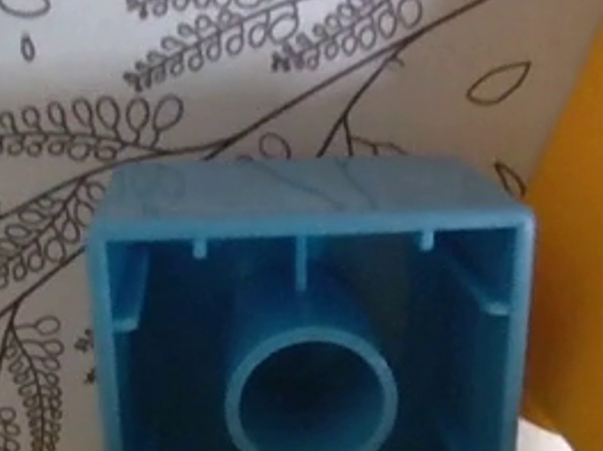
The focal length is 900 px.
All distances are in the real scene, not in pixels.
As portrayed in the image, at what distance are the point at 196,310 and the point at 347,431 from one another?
0.02m

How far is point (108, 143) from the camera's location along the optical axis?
0.272ft

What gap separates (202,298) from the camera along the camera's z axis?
83 mm

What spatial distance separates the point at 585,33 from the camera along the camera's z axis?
3.37 inches

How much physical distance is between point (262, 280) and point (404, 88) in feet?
0.08

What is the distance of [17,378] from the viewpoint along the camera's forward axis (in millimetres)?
88

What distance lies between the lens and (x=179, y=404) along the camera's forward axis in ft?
0.28

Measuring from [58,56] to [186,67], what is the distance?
1.2cm

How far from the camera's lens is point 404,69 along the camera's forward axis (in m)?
0.08

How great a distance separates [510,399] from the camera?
0.225 ft

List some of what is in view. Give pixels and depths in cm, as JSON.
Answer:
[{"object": "blue lego", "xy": [312, 358], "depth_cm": 8.3}]

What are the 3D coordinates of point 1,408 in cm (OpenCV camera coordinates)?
(-3.0, 1.8, 8.9)

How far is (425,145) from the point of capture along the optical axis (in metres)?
0.09

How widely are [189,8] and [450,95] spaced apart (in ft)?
0.09

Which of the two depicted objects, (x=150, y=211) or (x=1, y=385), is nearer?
(x=150, y=211)

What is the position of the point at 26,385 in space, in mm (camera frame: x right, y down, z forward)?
(-27, 16, 89)
